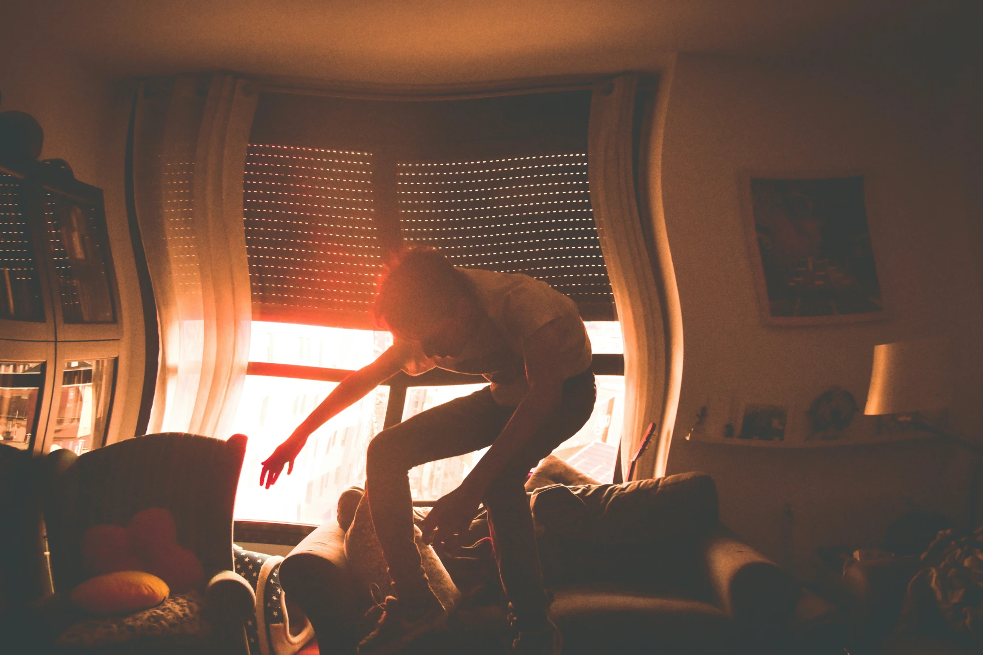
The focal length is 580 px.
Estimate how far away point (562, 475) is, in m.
2.756
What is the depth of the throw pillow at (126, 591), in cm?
177.0
